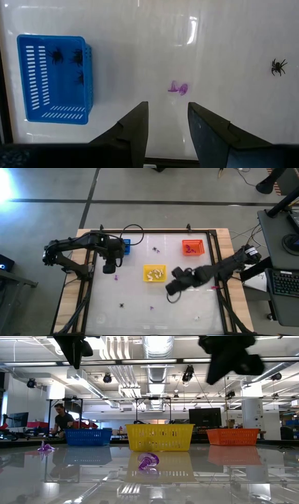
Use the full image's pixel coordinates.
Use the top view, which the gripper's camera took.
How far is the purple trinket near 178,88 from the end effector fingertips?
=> 8.8 in.
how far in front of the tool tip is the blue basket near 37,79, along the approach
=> 7.5 in.
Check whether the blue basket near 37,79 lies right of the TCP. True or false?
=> False.
